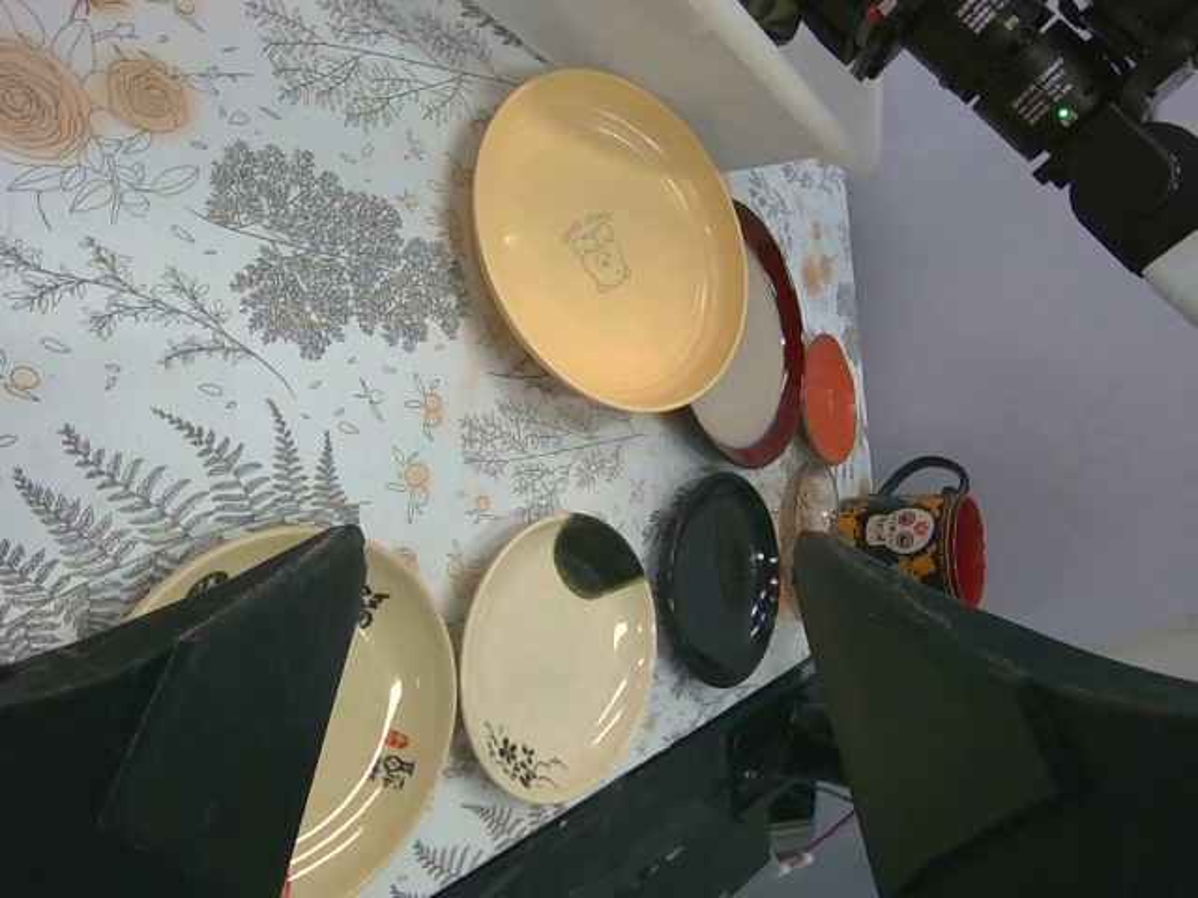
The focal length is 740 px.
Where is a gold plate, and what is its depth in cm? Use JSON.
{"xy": [605, 219], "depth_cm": 44.1}
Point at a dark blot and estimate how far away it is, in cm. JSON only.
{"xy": [596, 562], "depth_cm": 42.5}
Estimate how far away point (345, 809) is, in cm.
30.4
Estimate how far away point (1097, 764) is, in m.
0.06
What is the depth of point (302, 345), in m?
0.31
